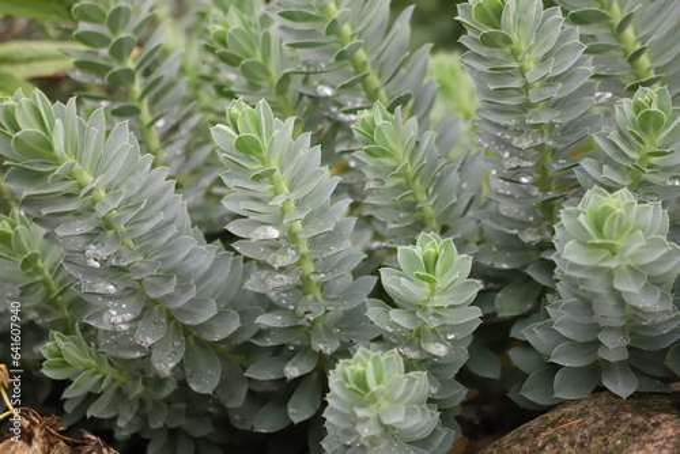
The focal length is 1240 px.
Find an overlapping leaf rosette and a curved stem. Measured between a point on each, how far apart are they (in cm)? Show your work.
Overlapping leaf rosette: pixel (431, 311), depth ≈ 65.2 cm
Curved stem: pixel (297, 238), depth ≈ 68.7 cm
Gap across the image ≈ 8.2 cm
Depth gap = 68.7 − 65.2 = 3.5 cm
Total distance = √(gap across the image² + depth gap²) = √(8.2² + 3.5²) = 8.9 cm
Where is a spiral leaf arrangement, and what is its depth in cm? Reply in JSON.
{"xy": [291, 250], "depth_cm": 68.0}
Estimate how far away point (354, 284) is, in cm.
71.9
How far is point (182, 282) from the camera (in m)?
0.716
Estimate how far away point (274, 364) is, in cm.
72.6
